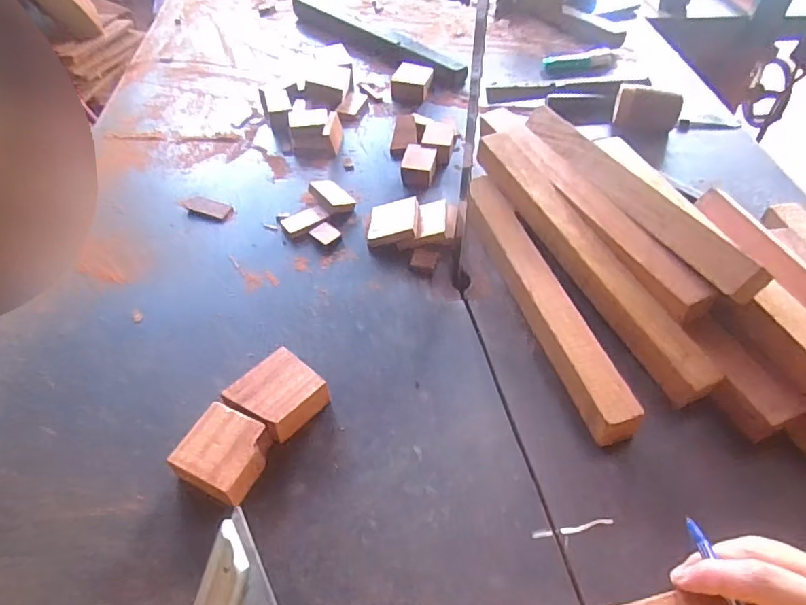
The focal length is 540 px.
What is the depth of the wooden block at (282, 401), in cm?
43.4
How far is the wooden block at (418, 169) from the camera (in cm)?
64.5
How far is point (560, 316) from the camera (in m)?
0.484
